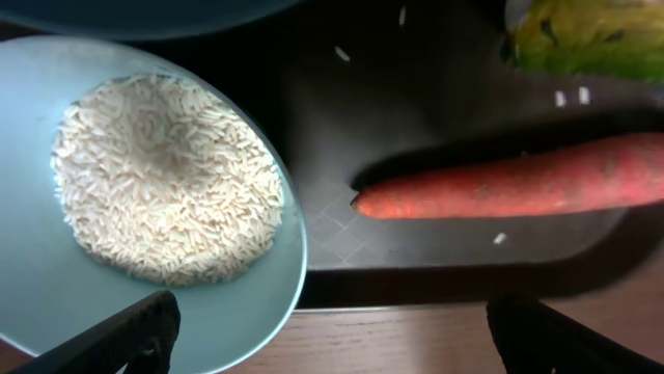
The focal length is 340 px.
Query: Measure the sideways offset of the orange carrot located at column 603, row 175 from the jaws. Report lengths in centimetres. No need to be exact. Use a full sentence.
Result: For the fingers to line up with the orange carrot located at column 603, row 175, the hand should shift 10 cm right.
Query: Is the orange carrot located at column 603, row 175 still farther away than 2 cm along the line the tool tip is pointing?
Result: yes
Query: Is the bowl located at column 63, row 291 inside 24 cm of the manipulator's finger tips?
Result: yes
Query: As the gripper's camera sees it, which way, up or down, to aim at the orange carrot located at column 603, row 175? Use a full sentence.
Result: Going by the hand-eye camera, the hand must shift toward the orange carrot located at column 603, row 175 up.
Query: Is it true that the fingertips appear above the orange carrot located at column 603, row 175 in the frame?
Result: No.
